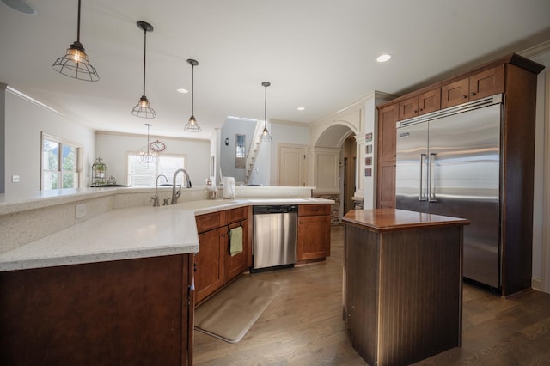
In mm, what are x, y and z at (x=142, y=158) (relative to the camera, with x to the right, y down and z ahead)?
(-4809, -887, 8031)

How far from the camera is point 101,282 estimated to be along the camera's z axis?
934mm

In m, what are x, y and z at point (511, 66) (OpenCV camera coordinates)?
(2.46, -1.21, 2.31)

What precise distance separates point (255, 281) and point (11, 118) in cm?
505

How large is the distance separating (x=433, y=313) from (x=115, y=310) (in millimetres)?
1871

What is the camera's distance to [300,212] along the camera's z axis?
3127 millimetres

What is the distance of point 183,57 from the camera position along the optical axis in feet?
9.29

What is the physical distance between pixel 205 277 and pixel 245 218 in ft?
2.92

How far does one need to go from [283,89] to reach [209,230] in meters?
2.76

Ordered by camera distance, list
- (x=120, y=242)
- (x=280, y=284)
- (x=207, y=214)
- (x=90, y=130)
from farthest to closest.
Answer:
(x=90, y=130) → (x=280, y=284) → (x=207, y=214) → (x=120, y=242)

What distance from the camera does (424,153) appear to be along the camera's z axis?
300 centimetres

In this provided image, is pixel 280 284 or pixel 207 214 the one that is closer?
pixel 207 214

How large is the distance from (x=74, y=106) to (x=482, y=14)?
22.5ft

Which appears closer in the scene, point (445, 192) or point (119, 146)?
point (445, 192)

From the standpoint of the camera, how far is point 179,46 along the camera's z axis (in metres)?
2.60

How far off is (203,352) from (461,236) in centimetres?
199

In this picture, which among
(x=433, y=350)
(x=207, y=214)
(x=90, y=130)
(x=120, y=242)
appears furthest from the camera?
(x=90, y=130)

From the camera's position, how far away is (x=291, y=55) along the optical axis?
273cm

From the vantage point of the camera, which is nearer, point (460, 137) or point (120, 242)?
point (120, 242)

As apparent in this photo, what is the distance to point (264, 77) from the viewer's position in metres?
3.37

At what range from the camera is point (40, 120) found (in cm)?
461

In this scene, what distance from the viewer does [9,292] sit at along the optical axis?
83 cm

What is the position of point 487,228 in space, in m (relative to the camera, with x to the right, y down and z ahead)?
(2.32, 0.49, 2.42)
